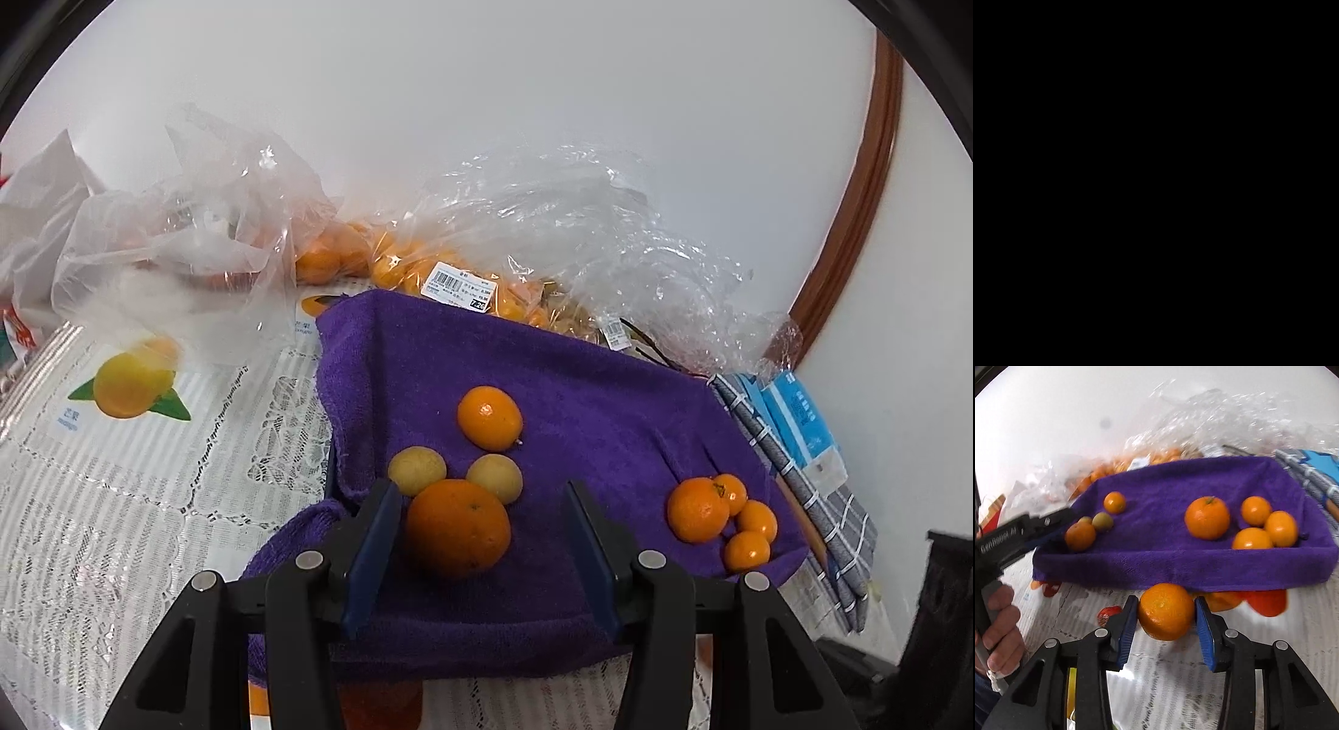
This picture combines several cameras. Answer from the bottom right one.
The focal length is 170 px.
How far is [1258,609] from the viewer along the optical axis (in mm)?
108

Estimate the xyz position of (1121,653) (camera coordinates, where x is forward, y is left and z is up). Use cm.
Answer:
(6.9, 1.7, -4.9)

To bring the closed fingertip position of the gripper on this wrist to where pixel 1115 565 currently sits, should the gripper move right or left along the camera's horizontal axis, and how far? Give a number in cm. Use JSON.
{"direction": "left", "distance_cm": 4.2}

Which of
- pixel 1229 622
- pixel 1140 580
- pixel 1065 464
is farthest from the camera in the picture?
pixel 1065 464

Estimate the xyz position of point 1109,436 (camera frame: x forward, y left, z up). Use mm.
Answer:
(393, 134, 310)

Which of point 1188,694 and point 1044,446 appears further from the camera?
point 1044,446

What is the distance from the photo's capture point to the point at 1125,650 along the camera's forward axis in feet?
0.248

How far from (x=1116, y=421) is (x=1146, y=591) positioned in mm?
455

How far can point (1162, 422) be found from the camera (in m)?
0.332

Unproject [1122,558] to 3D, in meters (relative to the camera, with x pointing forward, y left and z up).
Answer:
(0.134, 0.027, -0.008)

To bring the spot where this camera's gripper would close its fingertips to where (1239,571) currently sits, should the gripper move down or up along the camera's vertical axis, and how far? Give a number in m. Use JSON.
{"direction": "up", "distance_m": 0.027}

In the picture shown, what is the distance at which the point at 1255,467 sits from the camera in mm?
210

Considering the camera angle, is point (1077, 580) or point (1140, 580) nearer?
point (1140, 580)

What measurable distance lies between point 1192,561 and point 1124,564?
2.13 inches

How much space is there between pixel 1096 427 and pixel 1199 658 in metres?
0.541

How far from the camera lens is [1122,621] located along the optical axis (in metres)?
0.087

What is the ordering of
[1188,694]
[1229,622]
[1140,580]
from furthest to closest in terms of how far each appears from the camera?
[1140,580], [1229,622], [1188,694]

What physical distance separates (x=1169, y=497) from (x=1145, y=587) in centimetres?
15.0

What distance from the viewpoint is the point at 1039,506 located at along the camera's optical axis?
0.349 metres

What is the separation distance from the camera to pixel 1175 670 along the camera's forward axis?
0.319ft

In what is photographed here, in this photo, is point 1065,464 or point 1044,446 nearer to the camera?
point 1065,464

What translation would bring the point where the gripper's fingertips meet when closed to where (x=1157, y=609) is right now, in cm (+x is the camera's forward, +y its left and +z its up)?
(-2.6, 0.8, 0.5)

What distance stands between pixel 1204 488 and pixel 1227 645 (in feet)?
0.705

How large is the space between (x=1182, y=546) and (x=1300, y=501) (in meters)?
0.136

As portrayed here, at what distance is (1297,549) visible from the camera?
0.091 meters

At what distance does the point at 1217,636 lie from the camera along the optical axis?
72mm

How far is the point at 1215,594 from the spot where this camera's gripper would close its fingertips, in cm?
3.8
